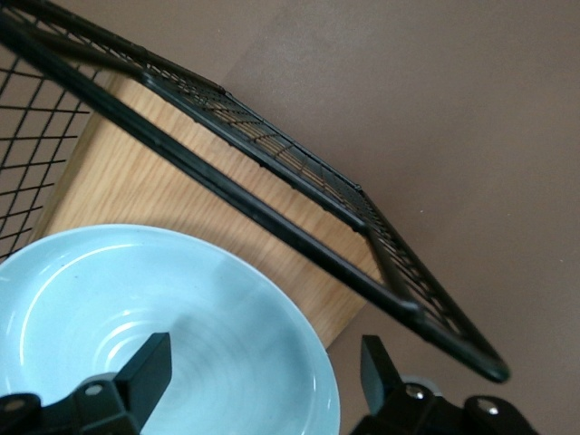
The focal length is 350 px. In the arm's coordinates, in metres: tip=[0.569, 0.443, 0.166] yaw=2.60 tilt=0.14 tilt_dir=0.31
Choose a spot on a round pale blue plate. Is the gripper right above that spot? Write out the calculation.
Round pale blue plate: at (87, 292)
Going straight down, the gripper lands at: (269, 344)
Gap right in the image ≈ -0.088 m
Gap up in the image ≈ 0.024 m
Image right, in the arm's axes = (cos(yaw), sin(yaw)) = (cos(2.60), sin(2.60)) = (-0.857, 0.516)
Image up, in the arm's axes = (-sin(yaw), cos(yaw)) = (-0.516, -0.857)
Move = gap right × image right + gap up × image up = -0.088 × (-0.857, 0.516) + 0.024 × (-0.516, -0.857) = (0.063, -0.066) m
Target = tip + move = (0.569, 0.443) + (0.063, -0.066) = (0.632, 0.377) m
Distance to move = √(0.063² + (-0.066)²) = 0.091 m
Lined up (within 0.02 m)? 0.091 ≥ 0.02, so no
